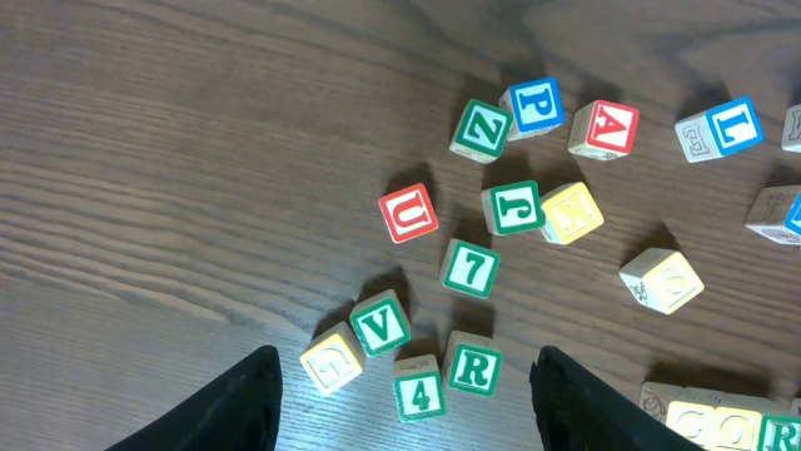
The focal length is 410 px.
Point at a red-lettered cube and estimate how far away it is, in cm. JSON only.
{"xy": [407, 211], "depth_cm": 25.4}
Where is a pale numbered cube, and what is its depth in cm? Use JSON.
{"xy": [332, 358], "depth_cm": 25.5}
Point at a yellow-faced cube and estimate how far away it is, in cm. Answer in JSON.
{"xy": [573, 218], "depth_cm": 25.4}
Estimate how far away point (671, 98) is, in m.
0.283
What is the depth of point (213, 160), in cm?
28.4
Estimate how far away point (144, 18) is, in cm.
28.2
